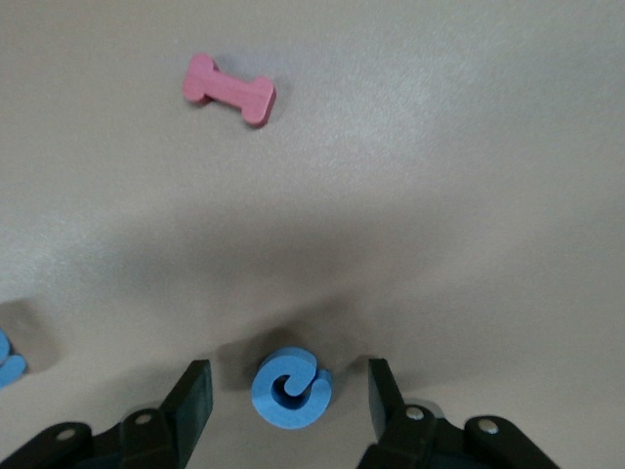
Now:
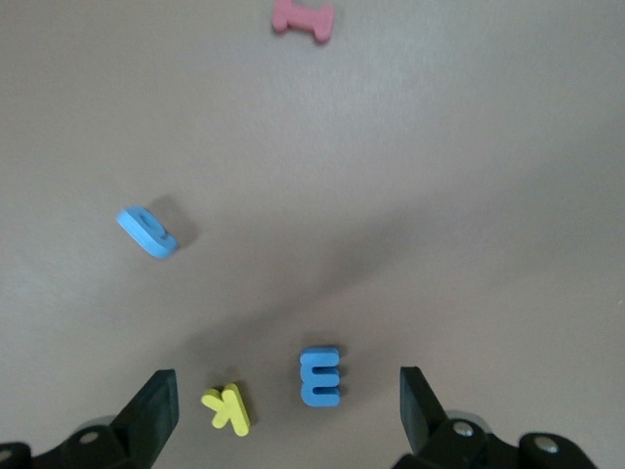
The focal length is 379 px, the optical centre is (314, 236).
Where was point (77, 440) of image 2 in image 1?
on the gripper
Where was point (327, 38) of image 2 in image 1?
[261, 120]
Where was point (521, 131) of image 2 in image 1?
[522, 281]
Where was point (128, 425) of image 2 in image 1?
on the gripper
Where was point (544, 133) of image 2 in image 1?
[553, 288]
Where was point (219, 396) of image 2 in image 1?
out of view
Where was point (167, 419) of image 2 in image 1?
on the gripper
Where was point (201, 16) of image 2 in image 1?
[89, 64]
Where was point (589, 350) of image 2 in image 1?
out of view
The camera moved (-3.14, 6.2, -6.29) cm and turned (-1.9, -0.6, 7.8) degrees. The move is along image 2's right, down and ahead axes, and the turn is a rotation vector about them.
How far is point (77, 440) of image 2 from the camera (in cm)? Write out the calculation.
Same point in image 1: it moves with the camera, so can't triangulate
Depth ~ 10.1 cm
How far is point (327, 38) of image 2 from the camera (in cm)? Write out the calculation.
Same point in image 1: (261, 120)
Lens distortion: small
Without the rotation = (261, 120) rotated by (1.9, 0.6, -7.8) degrees = (248, 114)
Shift in x = 248 - 327 = -79 px
Pixels from centre = 248 - 314 = -66 px
Depth = (focal length * move right - pixels from centre * move ahead) / shift = (379 * (-3.14) - (-66) * (-6.29)) / (-79) = (-1190.06 - 415.14) / (-79) = -1605.2 / (-79) = 20.3 cm
